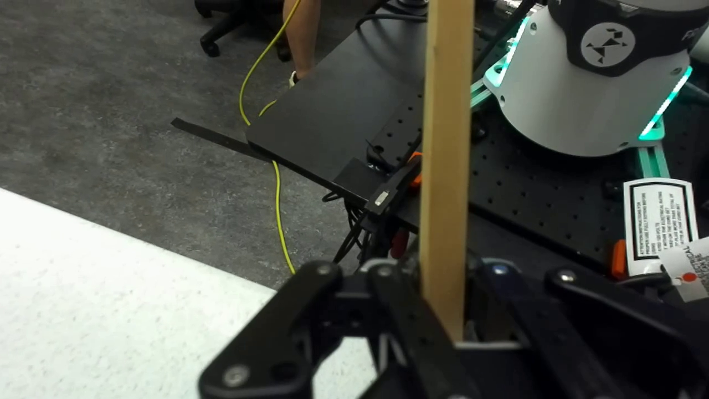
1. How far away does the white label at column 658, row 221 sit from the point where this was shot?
33.7 cm
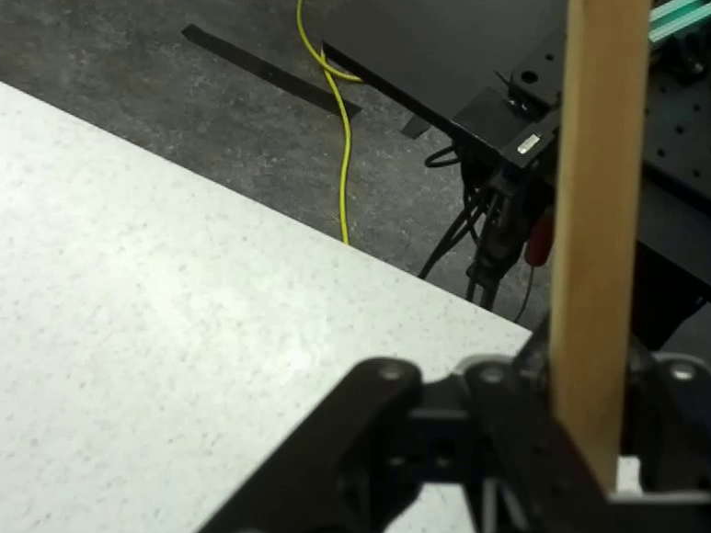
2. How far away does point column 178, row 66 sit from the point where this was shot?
155.5 cm
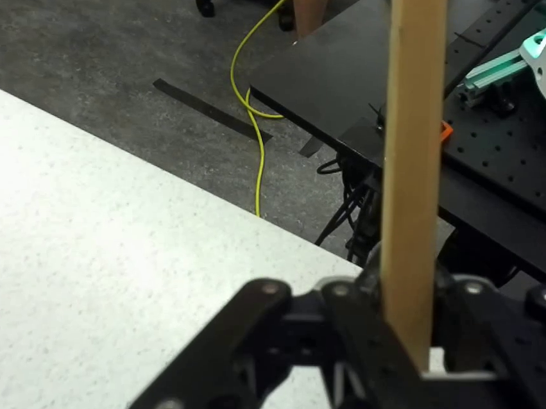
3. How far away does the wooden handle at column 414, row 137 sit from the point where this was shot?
13.2 cm
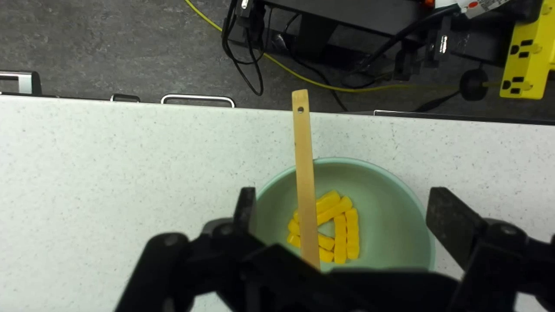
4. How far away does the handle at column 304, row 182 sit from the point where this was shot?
25.1 cm
